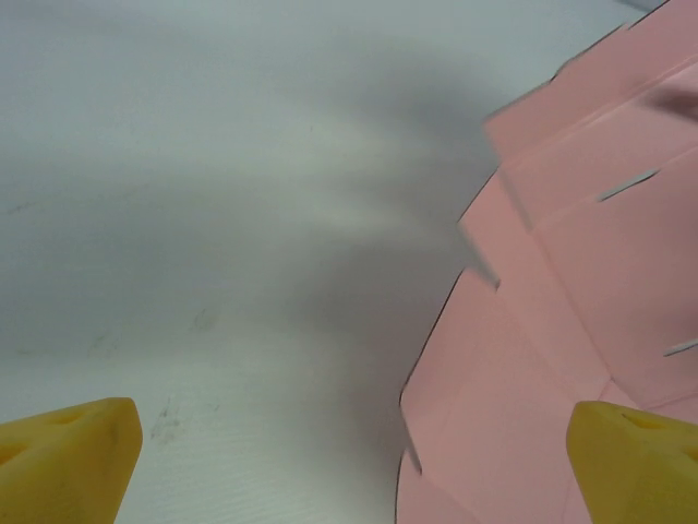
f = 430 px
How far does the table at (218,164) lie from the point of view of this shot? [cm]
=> Approximately 24.5 cm.
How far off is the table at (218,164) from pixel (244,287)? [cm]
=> Approximately 7.4 cm.
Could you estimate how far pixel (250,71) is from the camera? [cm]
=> Approximately 27.4 cm.
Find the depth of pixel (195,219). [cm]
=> Approximately 23.0 cm.
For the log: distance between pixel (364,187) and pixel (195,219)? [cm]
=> Approximately 10.9 cm.
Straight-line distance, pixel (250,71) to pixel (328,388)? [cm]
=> Approximately 20.2 cm.
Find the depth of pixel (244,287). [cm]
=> Approximately 22.9 cm.
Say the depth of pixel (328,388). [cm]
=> Approximately 23.0 cm.
